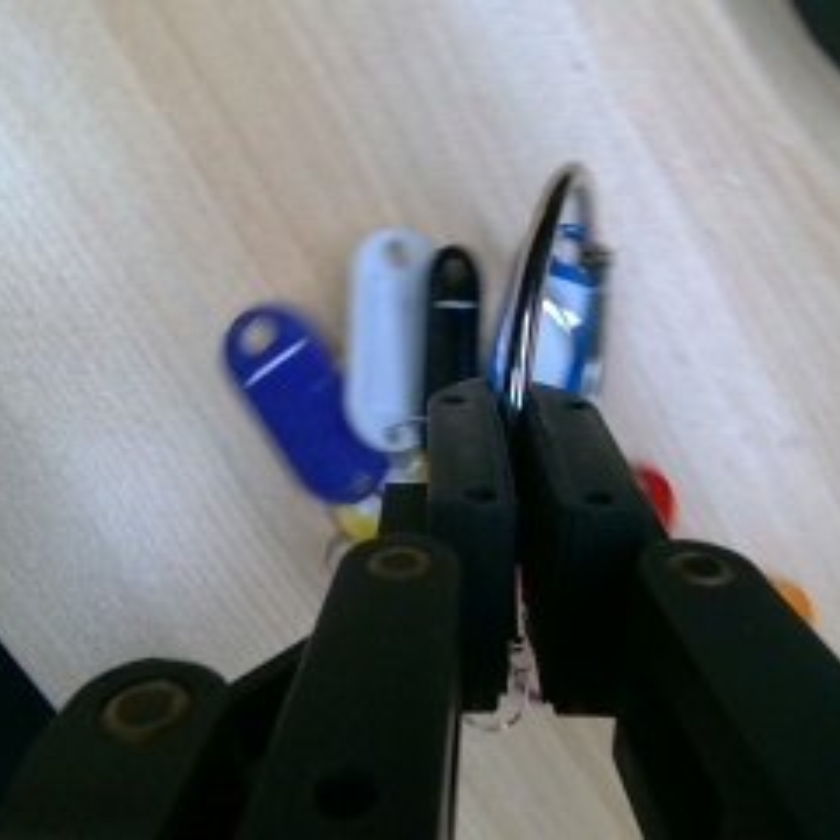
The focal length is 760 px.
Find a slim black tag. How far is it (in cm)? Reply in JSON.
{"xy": [456, 316], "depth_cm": 15.7}
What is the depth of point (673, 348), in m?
0.184
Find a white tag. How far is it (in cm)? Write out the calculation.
Location: (383, 334)
Edge pixels: (374, 444), (394, 228)
Span in the image = √((394 - 374)² + (444 - 228)²) = 217 px
Real span ≈ 4.7 cm
Distance = focal length × real span / span in the image = 760 × 4.7 / 217 = 16.5 cm
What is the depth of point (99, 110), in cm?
15.7
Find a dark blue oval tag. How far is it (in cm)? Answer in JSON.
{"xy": [302, 400], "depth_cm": 16.0}
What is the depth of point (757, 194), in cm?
18.3
